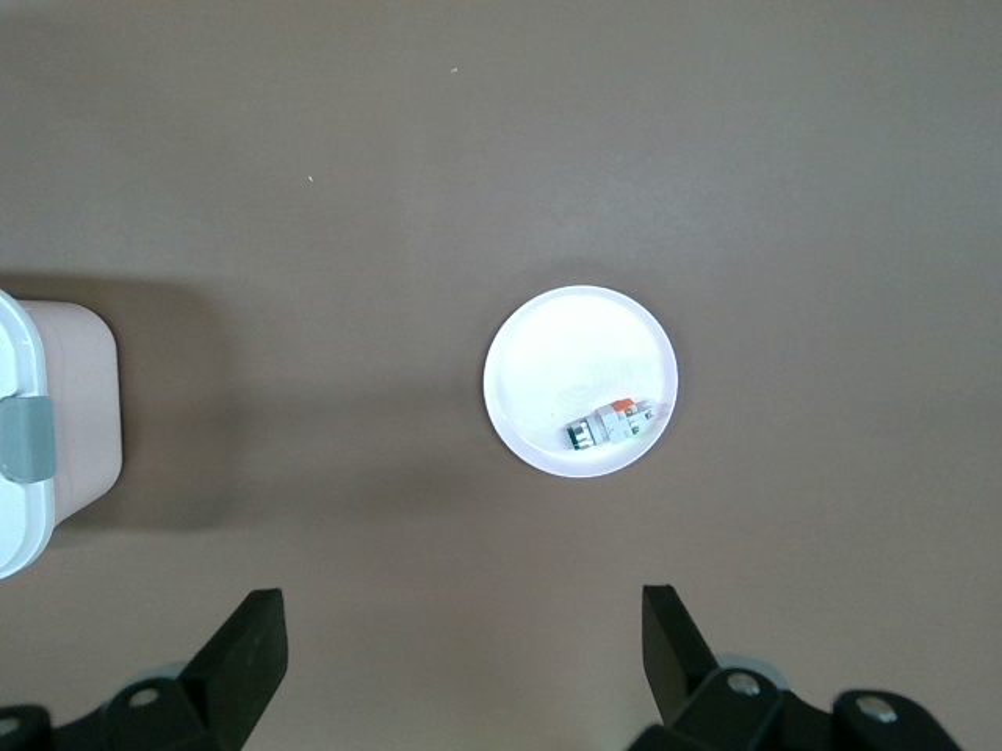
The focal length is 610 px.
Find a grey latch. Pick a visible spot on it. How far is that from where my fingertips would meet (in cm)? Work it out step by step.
Where the fingertips would meet: at (464, 598), depth ≈ 16.4 cm
Grey latch: at (25, 415), depth ≈ 44.4 cm
Forward = object depth − fingertip depth = 44.4 − 16.4 = 28.0 cm
Right of the fingertips ≈ -34.4 cm
Down from the fingertips ≈ -3.2 cm
Total distance = √(forward² + right² + down²) = √(28.0² + (-34.4)² + (-3.2)²) = 44.5 cm
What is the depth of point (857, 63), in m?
0.551
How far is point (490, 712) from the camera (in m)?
0.643
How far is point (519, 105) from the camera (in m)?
0.560
